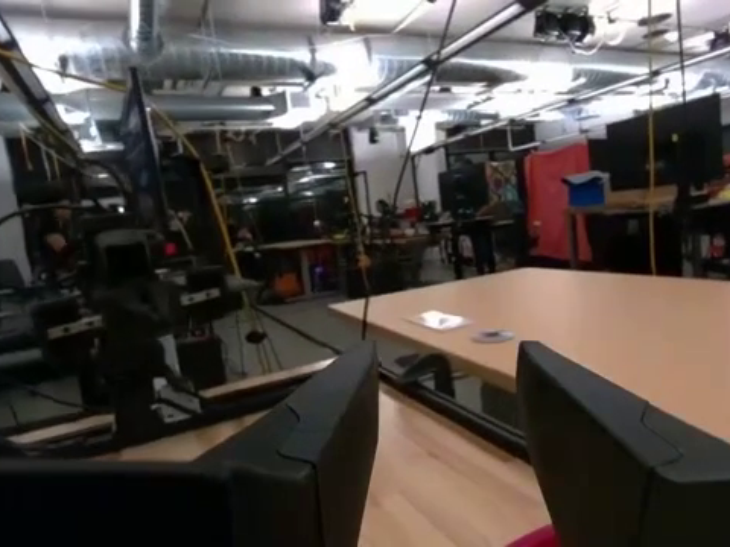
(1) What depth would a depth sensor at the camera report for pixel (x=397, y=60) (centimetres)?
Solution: around 417.4 cm
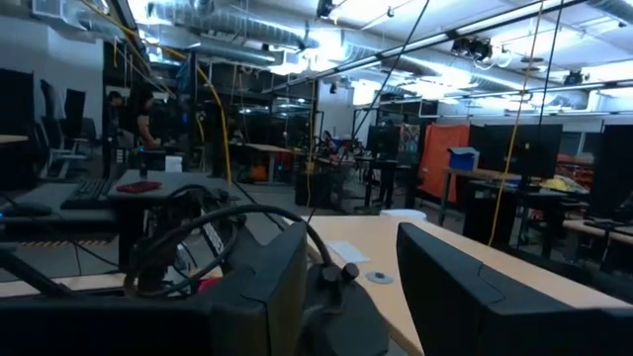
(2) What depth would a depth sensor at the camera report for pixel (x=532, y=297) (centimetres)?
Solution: around 5.7 cm
